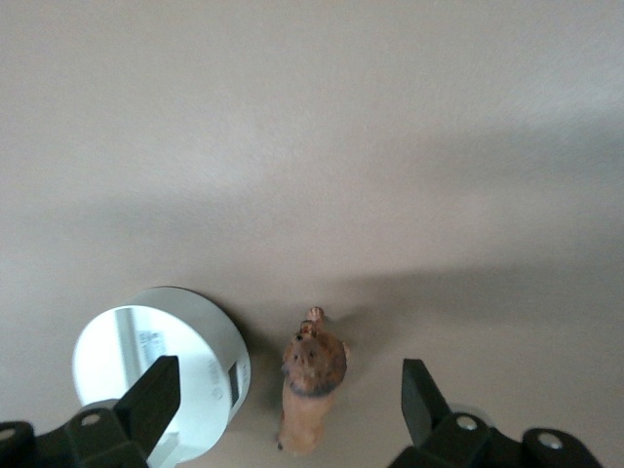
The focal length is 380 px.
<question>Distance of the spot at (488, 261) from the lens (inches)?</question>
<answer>8.8 in</answer>
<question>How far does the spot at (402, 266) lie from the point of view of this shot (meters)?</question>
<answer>0.236 m</answer>
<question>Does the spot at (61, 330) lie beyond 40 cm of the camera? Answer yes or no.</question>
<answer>No</answer>
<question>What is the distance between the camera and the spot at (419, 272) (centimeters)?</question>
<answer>23.5 cm</answer>
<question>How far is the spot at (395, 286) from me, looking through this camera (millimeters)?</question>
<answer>240 mm</answer>
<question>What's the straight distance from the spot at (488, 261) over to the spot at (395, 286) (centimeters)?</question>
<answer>5.7 cm</answer>
